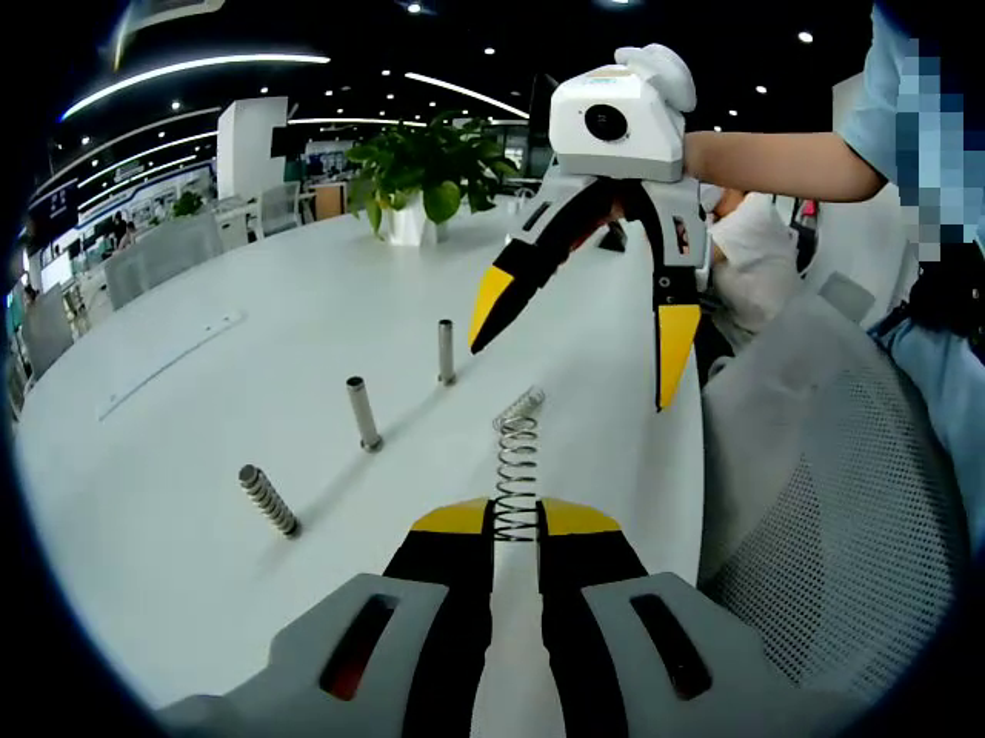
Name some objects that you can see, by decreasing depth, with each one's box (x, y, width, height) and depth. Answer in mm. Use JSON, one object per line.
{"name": "gray mesh chair", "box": [260, 181, 42, 56], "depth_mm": 2343}
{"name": "green potted plant", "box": [346, 114, 171, 132], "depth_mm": 522}
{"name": "metal rod", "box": [439, 320, 17, 66], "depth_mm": 275}
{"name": "metal rod", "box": [346, 377, 37, 75], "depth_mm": 208}

